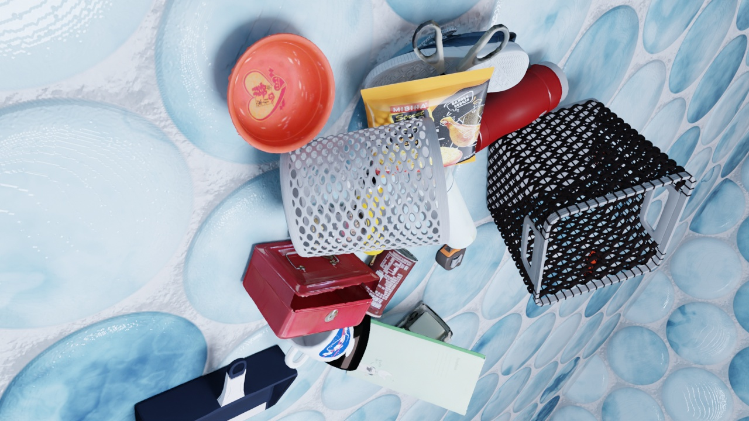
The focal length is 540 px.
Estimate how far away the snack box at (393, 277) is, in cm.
93.5
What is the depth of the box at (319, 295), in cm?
77.1
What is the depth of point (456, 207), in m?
0.908
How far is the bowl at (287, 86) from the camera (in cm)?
59.7
